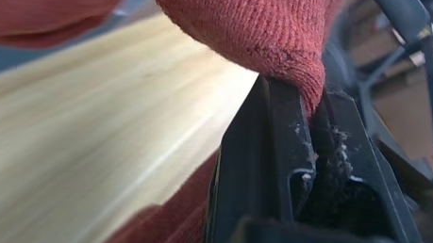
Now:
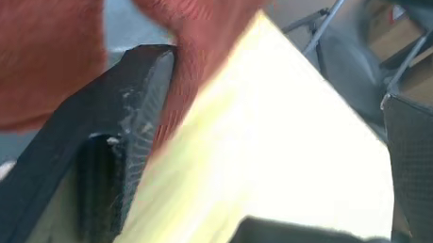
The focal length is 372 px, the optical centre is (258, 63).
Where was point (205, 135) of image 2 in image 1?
[177, 84]
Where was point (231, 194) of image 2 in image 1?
[195, 145]
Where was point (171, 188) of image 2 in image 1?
[135, 127]
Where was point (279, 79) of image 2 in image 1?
hidden
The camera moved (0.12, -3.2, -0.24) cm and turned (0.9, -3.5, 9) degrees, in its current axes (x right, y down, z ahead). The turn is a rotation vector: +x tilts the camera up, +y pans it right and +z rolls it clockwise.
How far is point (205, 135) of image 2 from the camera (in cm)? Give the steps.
Match in image 1: (177, 84)
Lens distortion: small
Corrected for the turn = (177, 84) rotated by (-0.9, 3.5, -9) degrees = (205, 100)
Disparity in y = 100 - 135 = -35 px
Pixels from centre = 100 - 63 = 37 px
Depth = (focal length * move down - pixels from centre * move ahead) / disparity = (372 * (-3.2) - 37 * (-0.24)) / (-35) = (-1190.4 - (-8.88)) / (-35) = -1181.52 / (-35) = 33.8 cm
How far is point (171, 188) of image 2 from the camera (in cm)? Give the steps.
Match in image 1: (135, 127)
Lens distortion: small
Corrected for the turn = (135, 127) rotated by (-0.9, 3.5, -9) degrees = (171, 148)
Disparity in y = 148 - 188 = -40 px
Pixels from centre = 148 - 63 = 85 px
Depth = (focal length * move down - pixels from centre * move ahead) / disparity = (372 * (-3.2) - 85 * (-0.24)) / (-40) = (-1190.4 - (-20.4)) / (-40) = -1170 / (-40) = 29.2 cm
